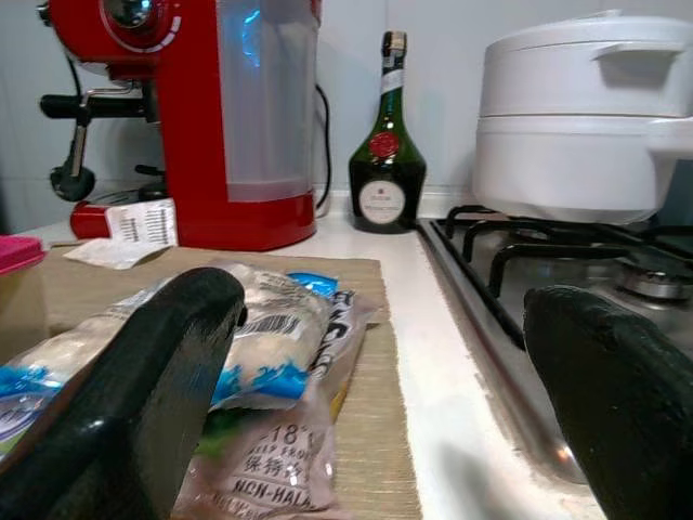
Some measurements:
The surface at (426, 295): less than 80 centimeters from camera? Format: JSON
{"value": true}
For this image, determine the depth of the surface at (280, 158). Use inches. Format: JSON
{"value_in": 17.7}
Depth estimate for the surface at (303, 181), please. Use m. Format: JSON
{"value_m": 0.491}
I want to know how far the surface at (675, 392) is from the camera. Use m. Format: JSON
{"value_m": 0.060}
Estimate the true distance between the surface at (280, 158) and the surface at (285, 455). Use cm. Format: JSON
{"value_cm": 36.4}
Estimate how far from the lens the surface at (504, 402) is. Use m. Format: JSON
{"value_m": 0.198}
